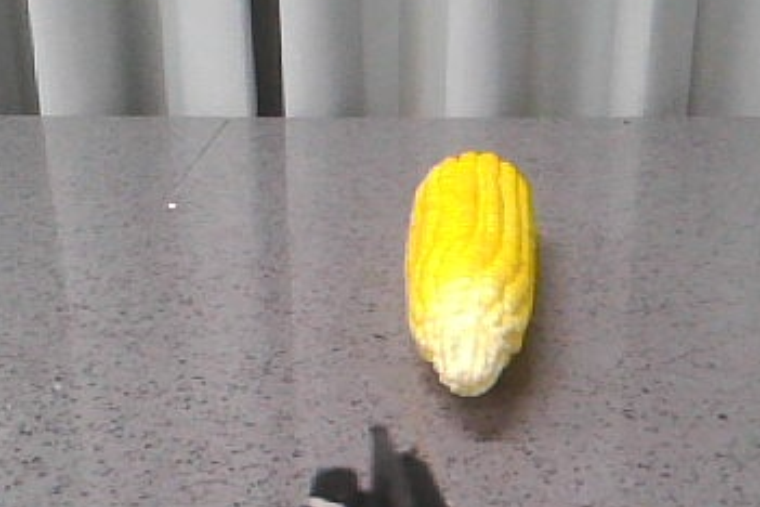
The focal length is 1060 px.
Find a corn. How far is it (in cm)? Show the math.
Pixel: (473, 239)
Edge pixels: (408, 274), (535, 274)
Apparent span = 535 - 408 = 127 px
True span ≈ 4.5 cm
Distance from the camera = focal length · true span / apparent span = 1060 · 4.5 / 127 = 37.6 cm
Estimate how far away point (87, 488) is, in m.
0.307
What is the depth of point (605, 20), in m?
0.704
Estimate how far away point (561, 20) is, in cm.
70.8
